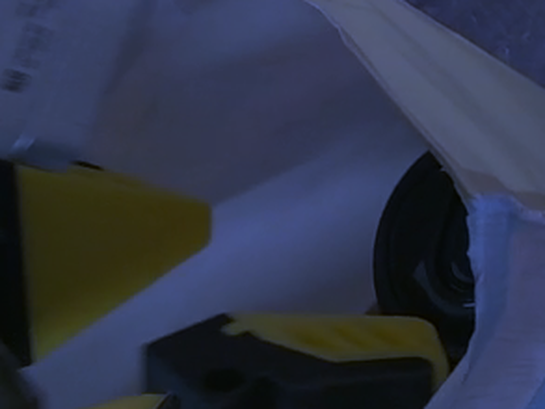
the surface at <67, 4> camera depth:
11.8 centimetres
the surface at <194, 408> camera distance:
11.4 centimetres
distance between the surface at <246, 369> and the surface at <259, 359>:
0.4 centimetres
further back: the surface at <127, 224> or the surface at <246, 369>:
the surface at <127, 224>
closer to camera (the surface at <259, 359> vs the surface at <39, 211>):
the surface at <259, 359>
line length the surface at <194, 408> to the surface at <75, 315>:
11.1 centimetres
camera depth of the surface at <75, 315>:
21.7 centimetres
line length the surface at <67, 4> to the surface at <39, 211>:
9.4 centimetres
